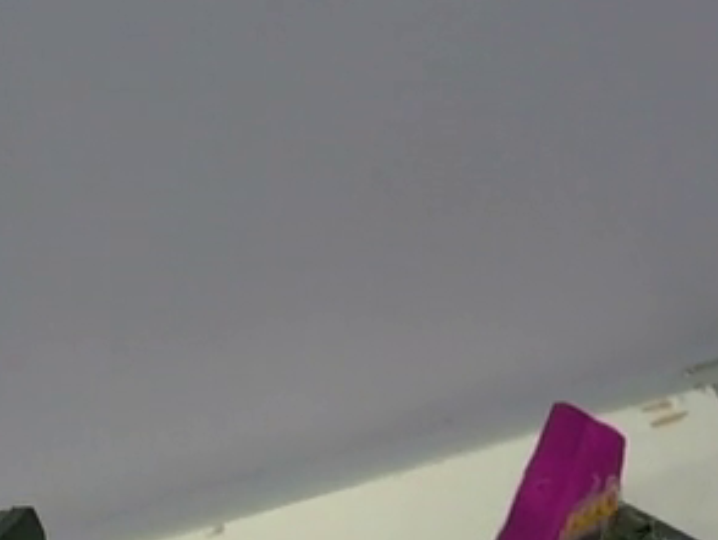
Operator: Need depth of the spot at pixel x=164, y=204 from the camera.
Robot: Close to 0.724 m.
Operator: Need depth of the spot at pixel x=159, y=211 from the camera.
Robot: Close to 0.726 m.
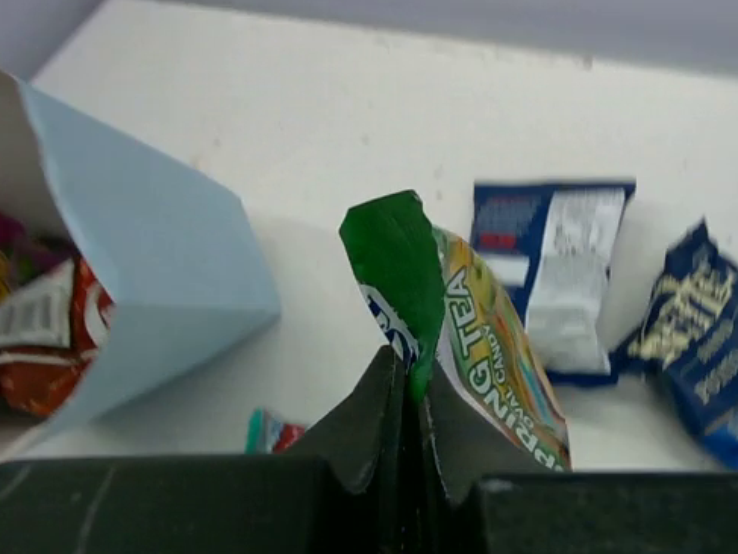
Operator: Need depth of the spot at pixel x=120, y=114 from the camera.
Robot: Close to 0.705 m.
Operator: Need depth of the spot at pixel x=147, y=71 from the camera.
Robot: Close to 0.737 m.
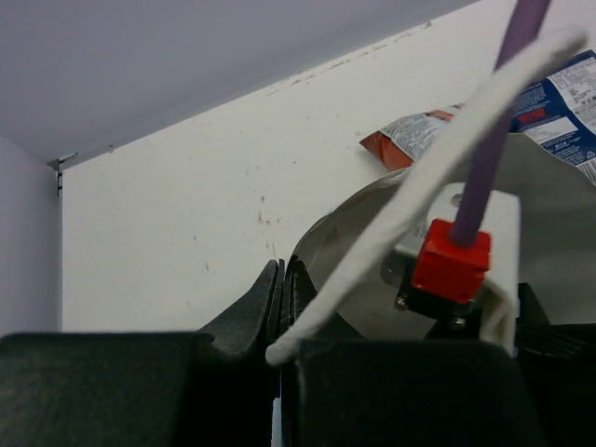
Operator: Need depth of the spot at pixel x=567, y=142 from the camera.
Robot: Close to 0.394 m.
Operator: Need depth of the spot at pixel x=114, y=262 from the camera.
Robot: Close to 0.507 m.
